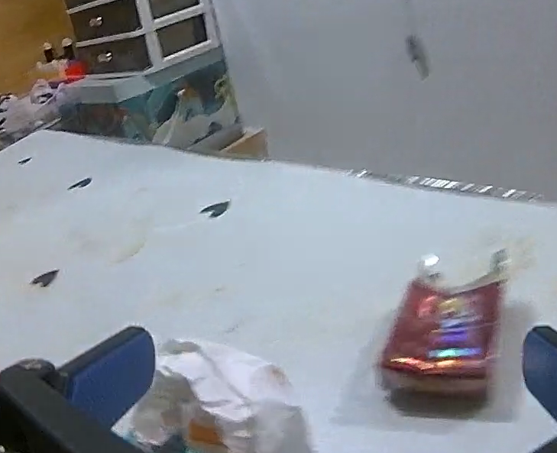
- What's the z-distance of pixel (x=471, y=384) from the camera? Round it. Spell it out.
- Ten inches.
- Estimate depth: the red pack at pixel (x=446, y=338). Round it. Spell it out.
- Eleven inches.
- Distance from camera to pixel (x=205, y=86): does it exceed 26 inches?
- Yep.
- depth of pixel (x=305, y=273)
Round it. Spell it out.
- Sixteen inches.
